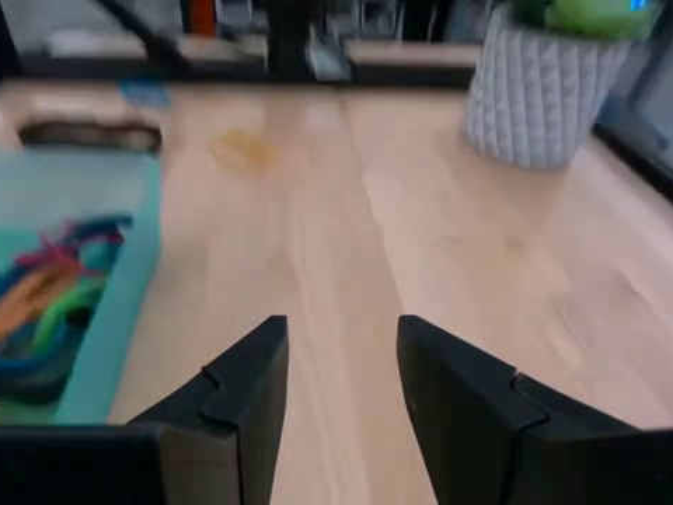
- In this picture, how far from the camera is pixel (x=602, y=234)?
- 418 mm
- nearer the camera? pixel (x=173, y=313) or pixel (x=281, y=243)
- pixel (x=173, y=313)
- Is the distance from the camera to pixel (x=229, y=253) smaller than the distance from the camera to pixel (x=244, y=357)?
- no
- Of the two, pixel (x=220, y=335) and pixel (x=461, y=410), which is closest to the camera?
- pixel (x=461, y=410)
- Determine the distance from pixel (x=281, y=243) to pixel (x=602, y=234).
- 282 mm
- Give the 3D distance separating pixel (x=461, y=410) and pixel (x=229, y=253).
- 293 mm
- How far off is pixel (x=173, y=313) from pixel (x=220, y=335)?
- 39 mm
